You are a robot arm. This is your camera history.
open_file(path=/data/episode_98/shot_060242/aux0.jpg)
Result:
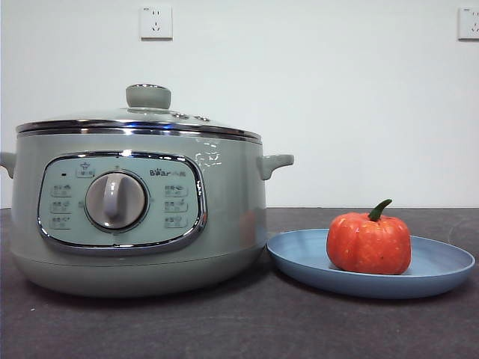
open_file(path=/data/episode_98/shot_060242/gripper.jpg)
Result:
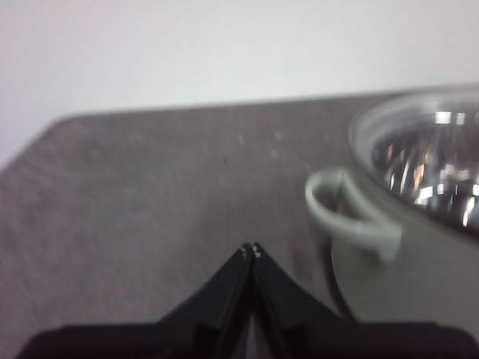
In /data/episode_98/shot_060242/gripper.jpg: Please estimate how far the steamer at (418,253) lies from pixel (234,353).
134 mm

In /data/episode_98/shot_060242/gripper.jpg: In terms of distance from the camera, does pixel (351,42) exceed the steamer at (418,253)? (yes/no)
yes

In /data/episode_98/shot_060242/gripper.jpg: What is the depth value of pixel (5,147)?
814 mm

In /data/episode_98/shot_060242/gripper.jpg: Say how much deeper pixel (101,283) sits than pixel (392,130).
48 mm

